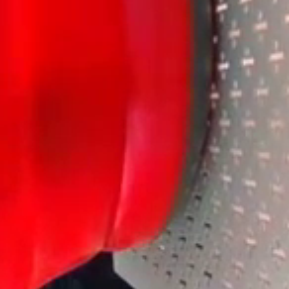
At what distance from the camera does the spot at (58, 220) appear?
16.3 cm or so.
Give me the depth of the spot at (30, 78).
14.4 cm or so.
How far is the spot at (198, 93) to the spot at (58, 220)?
roughly 5.1 cm
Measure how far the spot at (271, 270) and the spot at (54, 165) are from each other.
It comes to 5.9 cm.
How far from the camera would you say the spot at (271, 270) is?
Estimated at 16.0 cm.
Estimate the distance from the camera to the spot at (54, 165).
15.3 cm or so.
